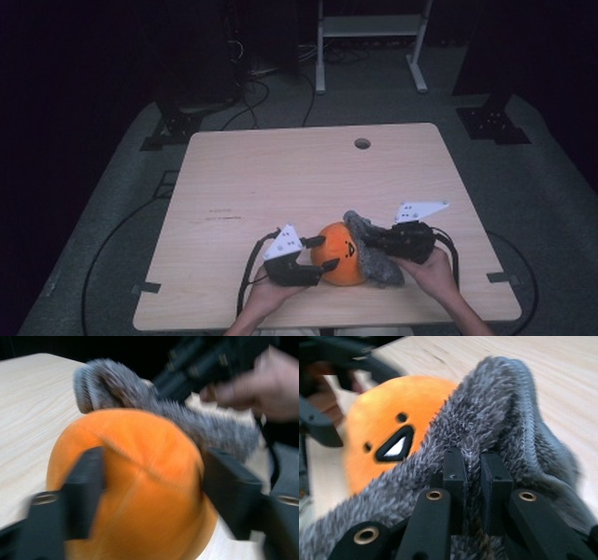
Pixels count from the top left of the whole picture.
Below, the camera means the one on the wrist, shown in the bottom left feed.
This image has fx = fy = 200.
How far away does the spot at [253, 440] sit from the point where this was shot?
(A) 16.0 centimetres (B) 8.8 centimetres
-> A
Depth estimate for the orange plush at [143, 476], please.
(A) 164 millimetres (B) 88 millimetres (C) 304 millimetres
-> B
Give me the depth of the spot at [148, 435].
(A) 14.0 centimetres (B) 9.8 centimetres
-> B
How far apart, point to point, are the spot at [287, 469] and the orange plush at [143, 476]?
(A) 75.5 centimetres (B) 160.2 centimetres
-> B
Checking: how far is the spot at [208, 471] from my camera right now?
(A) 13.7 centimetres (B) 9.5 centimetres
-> B
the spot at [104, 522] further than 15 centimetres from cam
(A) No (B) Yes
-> A
